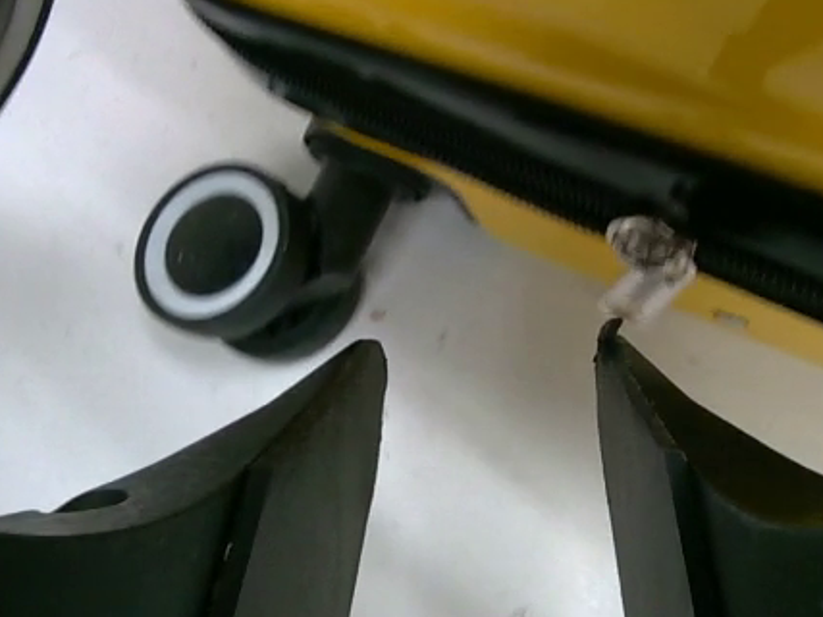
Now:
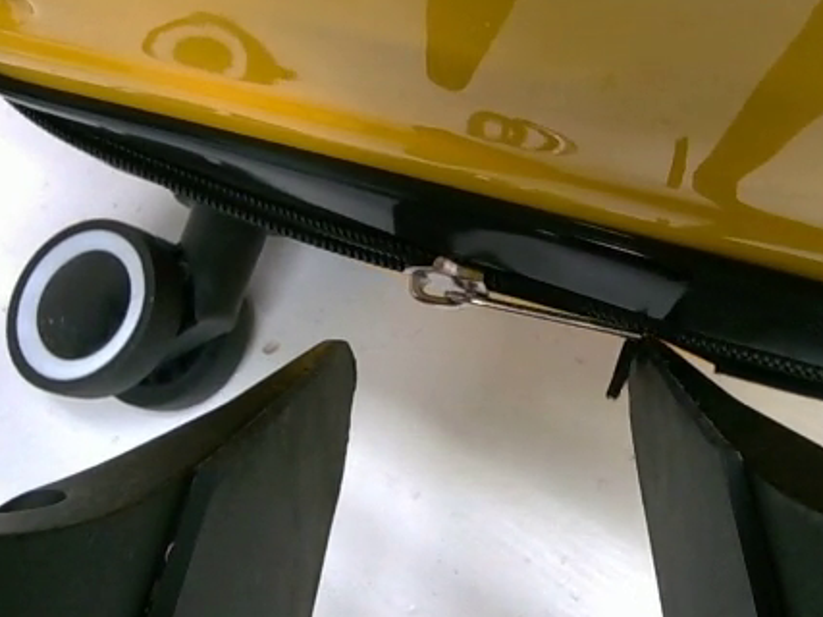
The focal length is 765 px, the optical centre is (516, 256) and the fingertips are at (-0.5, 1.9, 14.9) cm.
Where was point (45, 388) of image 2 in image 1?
[169, 322]
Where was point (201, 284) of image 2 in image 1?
[328, 237]
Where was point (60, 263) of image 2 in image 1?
[194, 201]
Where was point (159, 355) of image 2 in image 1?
[282, 302]
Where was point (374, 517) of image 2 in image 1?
[466, 496]
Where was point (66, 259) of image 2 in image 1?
[201, 198]
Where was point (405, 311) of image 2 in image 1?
[500, 294]
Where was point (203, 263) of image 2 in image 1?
[332, 216]
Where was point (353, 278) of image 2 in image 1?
[457, 258]
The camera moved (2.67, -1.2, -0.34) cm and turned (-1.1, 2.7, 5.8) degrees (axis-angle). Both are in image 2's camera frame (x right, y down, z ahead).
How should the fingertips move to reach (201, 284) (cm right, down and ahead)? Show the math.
Same point in image 1: (328, 237)
Lens distortion: small
With the camera's turn undone = (328, 237) rotated by (1.1, -2.7, -5.8) degrees = (288, 243)
Disparity in x = 288 − 201 = 87 px
Pixels from centre = 288 − 516 = -228 px
Depth = (focal length × move right − pixels from centre × move ahead) / disparity = (765 × 2.67 − (-228) × (-0.34)) / 87 = (2042.55 − 77.52) / 87 = 1965.03 / 87 = 22.6 cm
Right of the camera = (x − centre x) × depth / focal length = (201 − 516) × 22.6 / 765 = -9.3 cm
Down from the camera = (y − centre y) × depth / focal length = (284 − 256) × 22.6 / 765 = 0.8 cm
Offset = (right, down, depth) − fingertips = (-9.3, 0.8, 22.6) − (-0.5, 1.9, 14.9) = (-8.8, -1.1, 7.7) cm
Between the fingers? no
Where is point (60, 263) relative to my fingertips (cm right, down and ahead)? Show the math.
Same point in image 1: (194, 201)
Lens distortion: small
With the camera's turn undone = (194, 201) rotated by (1.1, -2.7, -5.8) degrees = (146, 220)
Disparity in x = 146 − 60 = 86 px
Pixels from centre = 146 − 516 = -370 px
Depth = (focal length × move right − pixels from centre × move ahead) / disparity = (765 × 2.67 − (-370) × (-0.34)) / 86 = (2042.55 − 125.8) / 86 = 1916.75 / 86 = 22.3 cm
Right of the camera ≈ -13.5 cm
Down from the camera ≈ 0.2 cm
Offset = (right, down, depth) − fingertips = (-13.5, 0.2, 22.3) − (-0.5, 1.9, 14.9) = (-13.0, -1.7, 7.4) cm
Between the fingers? no
